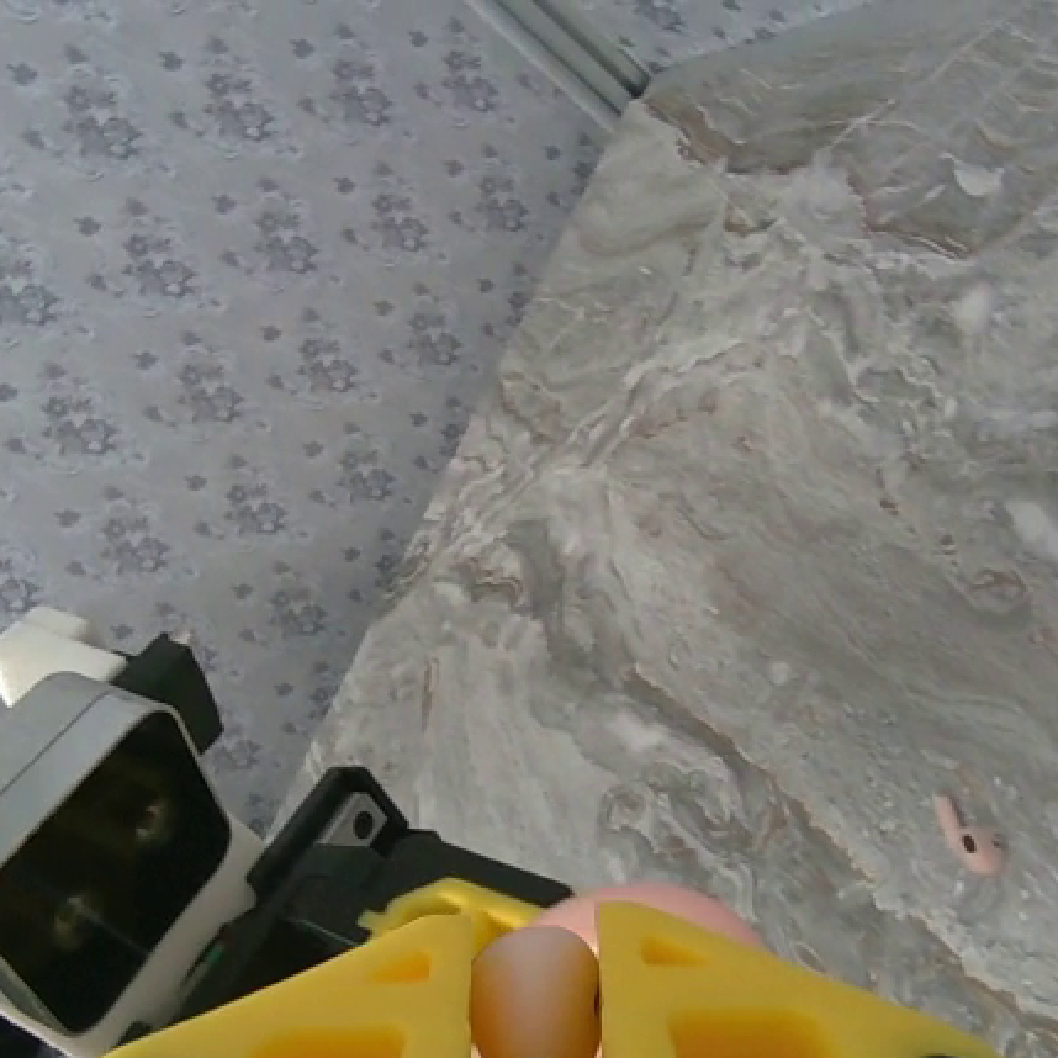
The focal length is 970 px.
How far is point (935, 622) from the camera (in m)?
0.359
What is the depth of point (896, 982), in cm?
32.0
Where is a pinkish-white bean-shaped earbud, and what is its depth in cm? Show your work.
Position in the image: (977, 844)
Edges: (935, 805), (1000, 869)
Size in pixels = sqrt((1000 - 935)**2 + (869 - 805)**2) = 91 px
Real size ~ 2.8 cm
Depth = focal length * real size / size in pixels = 970 * 2.8 / 91 = 29.8 cm
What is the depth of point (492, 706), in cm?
55.3
